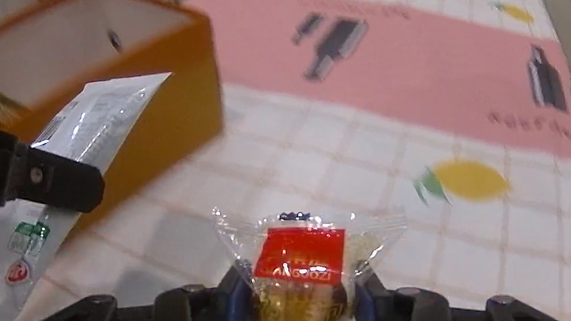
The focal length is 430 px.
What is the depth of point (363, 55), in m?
0.470
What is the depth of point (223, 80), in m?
0.435
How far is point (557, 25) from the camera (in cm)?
57.1
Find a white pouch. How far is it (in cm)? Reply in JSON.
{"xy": [18, 236], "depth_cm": 14.7}
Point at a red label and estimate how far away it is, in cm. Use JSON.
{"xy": [301, 254], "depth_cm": 11.8}
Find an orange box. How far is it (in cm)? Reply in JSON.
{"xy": [99, 30], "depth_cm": 41.4}
